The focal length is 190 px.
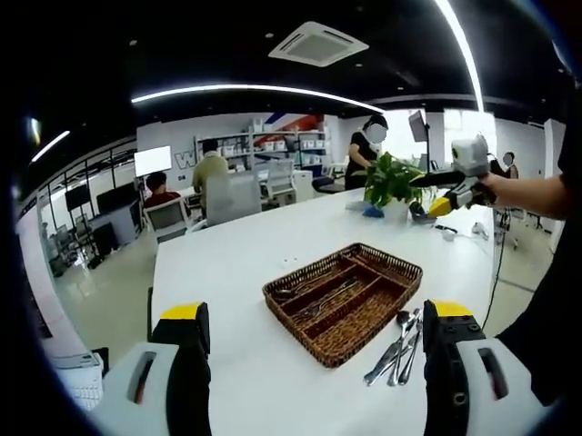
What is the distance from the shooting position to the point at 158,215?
1.438 metres

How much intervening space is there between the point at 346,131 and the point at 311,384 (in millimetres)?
6878

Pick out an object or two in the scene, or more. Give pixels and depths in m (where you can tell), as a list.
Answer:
- wicker cutlery tray (343, 300)
- white table (227, 263): 0.620 m

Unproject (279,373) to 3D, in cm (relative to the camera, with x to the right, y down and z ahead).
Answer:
(-5.3, 27.1, 25.8)

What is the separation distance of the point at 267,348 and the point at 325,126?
640.7cm

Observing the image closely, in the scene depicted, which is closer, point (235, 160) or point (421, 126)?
point (421, 126)

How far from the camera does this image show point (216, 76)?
244.2 centimetres

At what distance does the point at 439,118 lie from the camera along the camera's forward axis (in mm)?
3882

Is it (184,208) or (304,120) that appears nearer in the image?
(184,208)

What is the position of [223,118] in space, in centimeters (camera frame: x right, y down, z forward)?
(-223.4, -269.6, 407.1)

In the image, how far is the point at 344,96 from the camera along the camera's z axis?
14.480 ft

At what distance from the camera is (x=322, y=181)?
7.111ft

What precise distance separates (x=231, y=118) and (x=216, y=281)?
500.7 cm

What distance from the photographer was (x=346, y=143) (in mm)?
6163

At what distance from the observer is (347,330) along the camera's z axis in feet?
1.139

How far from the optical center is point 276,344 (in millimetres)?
323

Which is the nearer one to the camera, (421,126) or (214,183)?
(214,183)

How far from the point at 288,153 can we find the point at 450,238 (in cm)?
491.5
